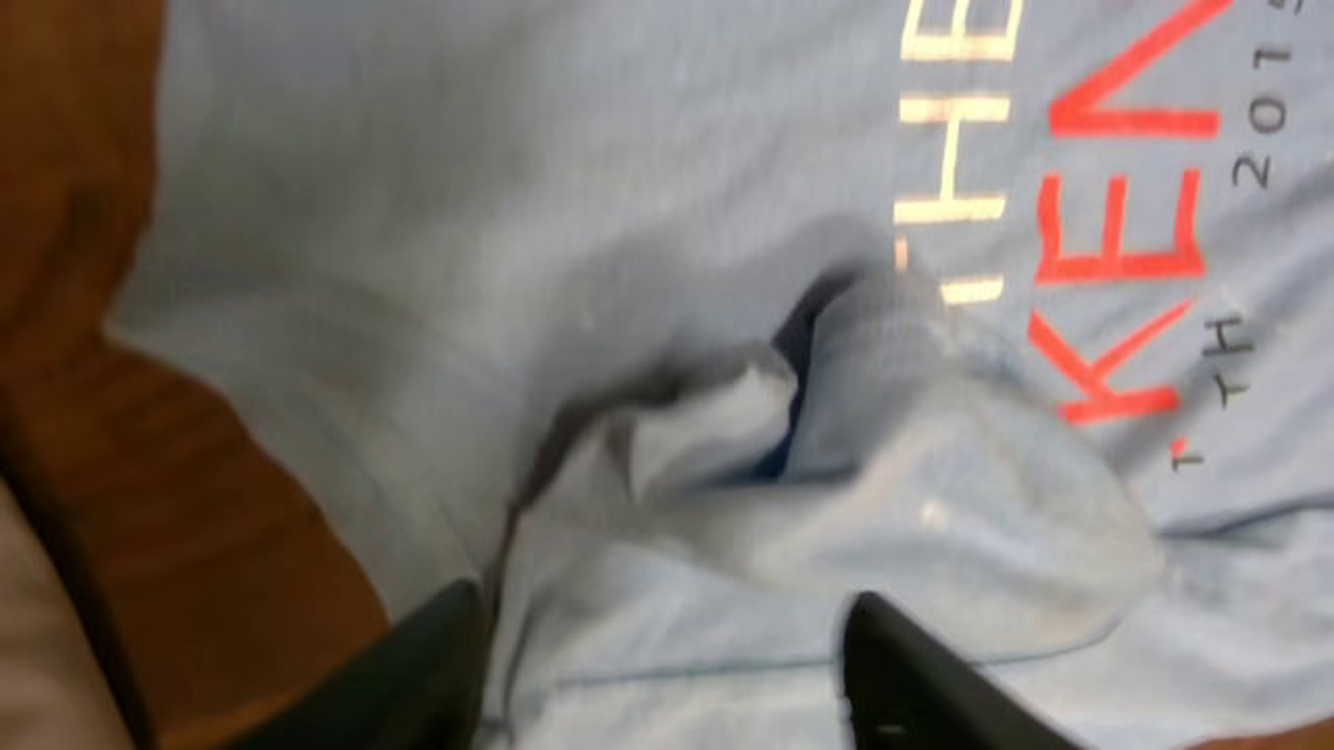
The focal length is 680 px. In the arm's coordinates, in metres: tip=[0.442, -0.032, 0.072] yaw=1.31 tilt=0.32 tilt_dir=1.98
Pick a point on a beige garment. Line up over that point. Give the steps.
Beige garment: at (57, 707)
Going straight down, the gripper lands at: (587, 435)
Error right in the image ≈ -0.108 m
Error up in the image ≈ -0.041 m
Image right, in the arm's axes = (cos(yaw), sin(yaw)) = (cos(1.31), sin(1.31)) = (0.258, 0.966)
Image up, in the arm's axes = (-sin(yaw), cos(yaw)) = (-0.966, 0.258)
Move = error right × image right + error up × image up = -0.108 × (0.258, 0.966) + (-0.041) × (-0.966, 0.258) = (0.012, -0.115) m
Goal = tip + move = (0.442, -0.032) + (0.012, -0.115) = (0.454, -0.147) m
Length of the move = √(0.012² + (-0.115)²) = 0.116 m
Lined up before moving (within 0.02 m)? 0.116 ≥ 0.02, so no
